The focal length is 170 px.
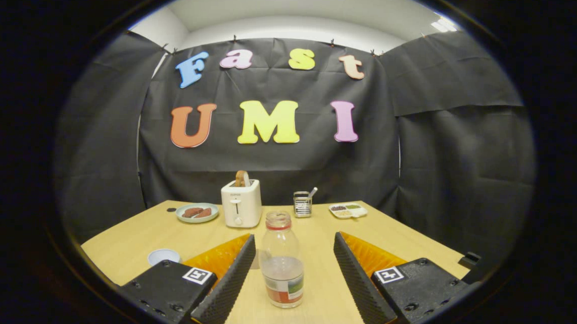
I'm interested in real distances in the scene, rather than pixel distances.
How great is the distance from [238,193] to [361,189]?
2.485 feet

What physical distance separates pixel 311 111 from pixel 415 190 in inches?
34.85

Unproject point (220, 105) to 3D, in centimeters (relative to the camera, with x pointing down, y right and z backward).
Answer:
(-40.4, -41.9, -90.3)

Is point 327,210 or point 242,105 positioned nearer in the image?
point 327,210

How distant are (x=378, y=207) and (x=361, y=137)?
1.834 feet

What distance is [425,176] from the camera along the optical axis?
76.6 centimetres

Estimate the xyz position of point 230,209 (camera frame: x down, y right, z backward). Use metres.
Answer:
(0.183, -0.200, -0.524)

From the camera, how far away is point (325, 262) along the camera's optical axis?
0.324 meters

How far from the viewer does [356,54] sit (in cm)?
101.9

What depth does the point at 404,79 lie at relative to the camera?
0.826 m

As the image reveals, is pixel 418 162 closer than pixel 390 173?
Yes

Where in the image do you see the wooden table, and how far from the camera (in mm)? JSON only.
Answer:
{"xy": [400, 237], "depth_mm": 380}

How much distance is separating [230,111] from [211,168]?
394 mm

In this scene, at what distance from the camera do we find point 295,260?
0.161 meters

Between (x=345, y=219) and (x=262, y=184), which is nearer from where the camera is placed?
(x=345, y=219)

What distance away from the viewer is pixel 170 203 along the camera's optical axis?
77.4 cm

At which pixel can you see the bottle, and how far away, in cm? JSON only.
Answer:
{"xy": [281, 260], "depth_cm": 15.7}

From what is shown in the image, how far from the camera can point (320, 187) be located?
3.020ft

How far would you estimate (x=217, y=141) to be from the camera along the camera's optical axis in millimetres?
884

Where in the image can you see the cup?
(164, 256)
